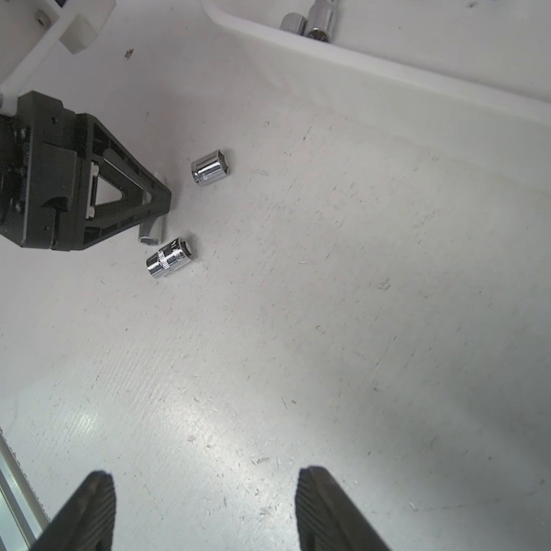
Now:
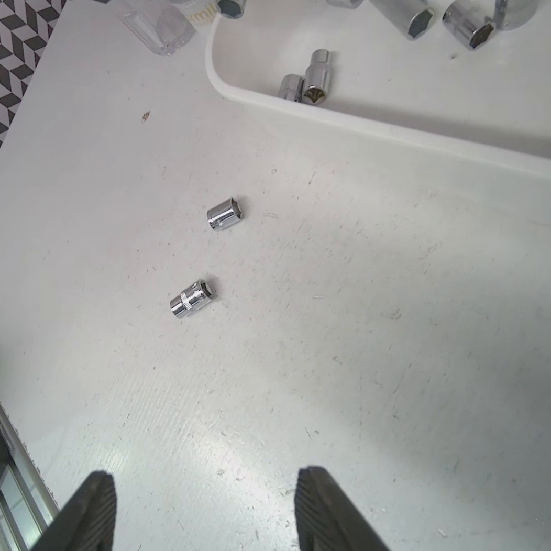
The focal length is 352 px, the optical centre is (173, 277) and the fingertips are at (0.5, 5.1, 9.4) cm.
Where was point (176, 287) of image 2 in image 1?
[154, 244]
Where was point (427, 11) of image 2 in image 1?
out of view
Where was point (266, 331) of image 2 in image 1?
[248, 296]
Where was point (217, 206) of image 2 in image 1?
[202, 159]
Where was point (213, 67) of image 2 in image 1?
out of view
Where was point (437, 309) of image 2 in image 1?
[428, 280]
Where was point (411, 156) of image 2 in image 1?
[422, 103]
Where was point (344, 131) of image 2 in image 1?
[351, 70]
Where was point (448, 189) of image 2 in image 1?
[453, 151]
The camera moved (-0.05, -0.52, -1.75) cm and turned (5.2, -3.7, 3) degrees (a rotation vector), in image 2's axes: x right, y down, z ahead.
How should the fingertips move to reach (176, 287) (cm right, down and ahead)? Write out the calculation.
In image 1: (154, 244)
Lens distortion: small, but non-square pixels can throw off triangulation
Depth by eye ≈ 26.5 cm
Right of the camera = (x − centre x) × depth ÷ focal length = (176 − 173) × 26.5 ÷ 352 = 0.2 cm
Down from the camera = (y − centre y) × depth ÷ focal length = (287 − 277) × 26.5 ÷ 352 = 0.8 cm
Offset = (right, down, depth) − fingertips = (0.2, 0.8, 26.5) − (0.5, 5.1, 9.4) = (-0.3, -4.3, 17.1) cm
Between the fingers? no
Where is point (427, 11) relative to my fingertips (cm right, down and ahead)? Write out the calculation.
In image 1: out of view, so can't triangulate
Depth by eye ≈ 19.8 cm
Right of the camera ≈ 14.3 cm
Down from the camera ≈ -14.0 cm
Offset = (right, down, depth) − fingertips = (14.3, -14.0, 19.8) − (0.5, 5.1, 9.4) = (13.8, -19.1, 10.4) cm
Between the fingers? no
